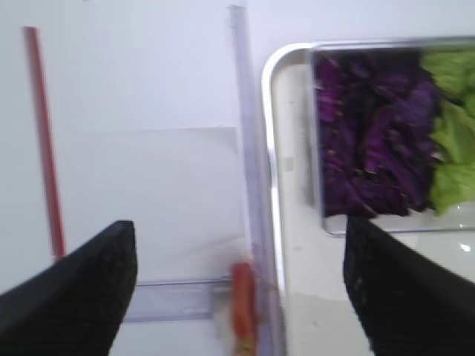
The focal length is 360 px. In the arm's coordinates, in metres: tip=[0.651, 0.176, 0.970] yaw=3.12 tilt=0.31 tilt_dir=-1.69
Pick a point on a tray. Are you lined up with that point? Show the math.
Tray: pixel (457, 219)
Where the gripper would land: (231, 180)
Gap right in the picture ≈ 0.190 m
Gap up in the picture ≈ -0.034 m
Picture right, in the arm's axes = (cos(yaw), sin(yaw)) = (cos(3.12), sin(3.12)) = (-1.000, 0.022)
Picture up, in the arm's axes = (-sin(yaw), cos(yaw)) = (-0.022, -1.000)
Move = gap right × picture right + gap up × picture up = 0.190 × (-1.000, 0.022) + (-0.034) × (-0.022, -1.000) = (-0.189, 0.038) m
New position = tip + move = (0.651, 0.176) + (-0.189, 0.038) = (0.462, 0.214) m
Length of the move = √((-0.189)² + 0.038²) = 0.193 m
Lined up (within 0.02 m)? 0.193 ≥ 0.02, so no
